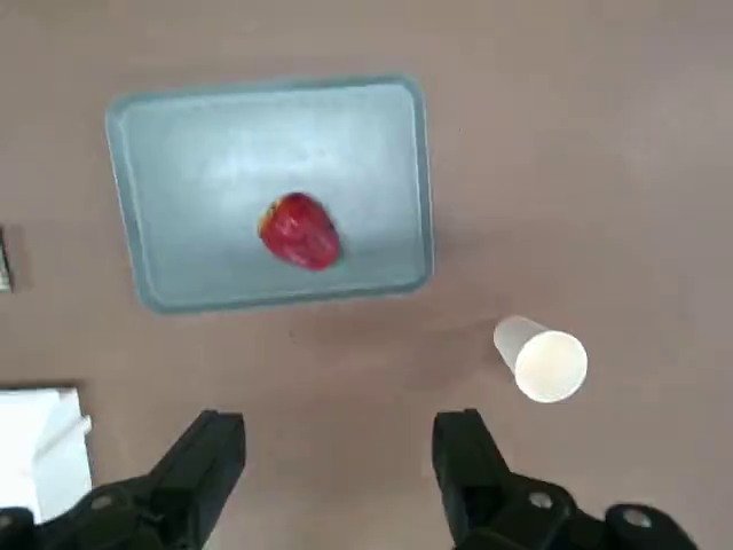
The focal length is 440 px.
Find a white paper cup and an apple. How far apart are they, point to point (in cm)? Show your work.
White paper cup: at (542, 361), depth ≈ 46.3 cm
Apple: at (299, 230), depth ≈ 45.7 cm
Offset in the image plane ≈ 28.7 cm
Depth offset = 46.3 - 45.7 = 0.6 cm
Straight-line distance = √(offset in the image plane² + depth offset²) = √(28.7² + 0.6²) = 28.7 cm
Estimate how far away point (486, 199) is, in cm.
53.1
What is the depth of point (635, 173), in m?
0.536
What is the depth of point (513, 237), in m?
0.542
